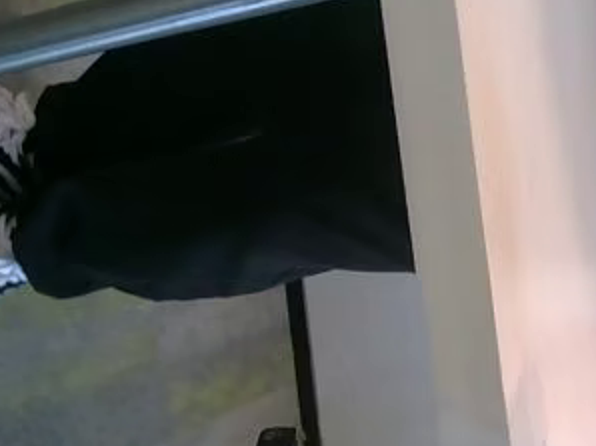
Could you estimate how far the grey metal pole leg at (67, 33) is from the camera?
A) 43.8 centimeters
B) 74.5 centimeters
A) 43.8 centimeters
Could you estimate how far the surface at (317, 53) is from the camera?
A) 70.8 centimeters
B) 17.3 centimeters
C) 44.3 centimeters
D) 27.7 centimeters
A) 70.8 centimeters
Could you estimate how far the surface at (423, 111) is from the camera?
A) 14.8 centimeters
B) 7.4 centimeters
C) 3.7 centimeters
A) 14.8 centimeters
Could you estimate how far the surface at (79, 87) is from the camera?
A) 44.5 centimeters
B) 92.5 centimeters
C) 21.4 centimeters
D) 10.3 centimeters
B) 92.5 centimeters
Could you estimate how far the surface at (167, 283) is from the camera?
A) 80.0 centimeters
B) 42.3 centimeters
A) 80.0 centimeters
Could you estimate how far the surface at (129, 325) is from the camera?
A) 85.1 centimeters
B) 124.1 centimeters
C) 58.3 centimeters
B) 124.1 centimeters
